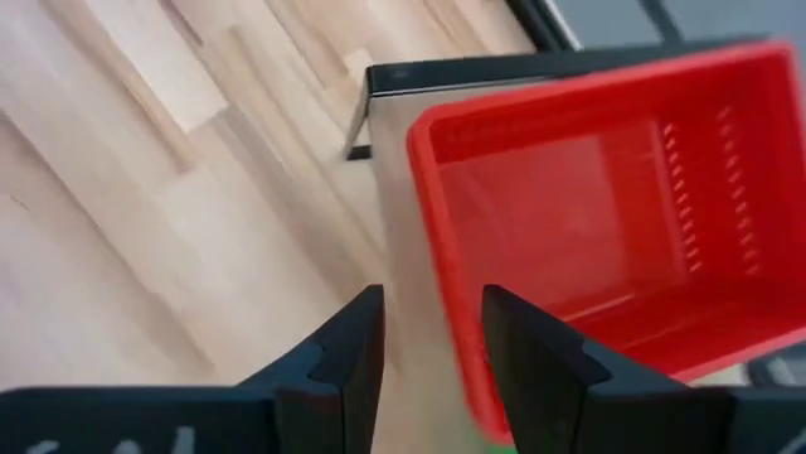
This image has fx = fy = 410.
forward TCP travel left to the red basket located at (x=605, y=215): 4.1 inches
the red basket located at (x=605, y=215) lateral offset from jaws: right 3.8 inches
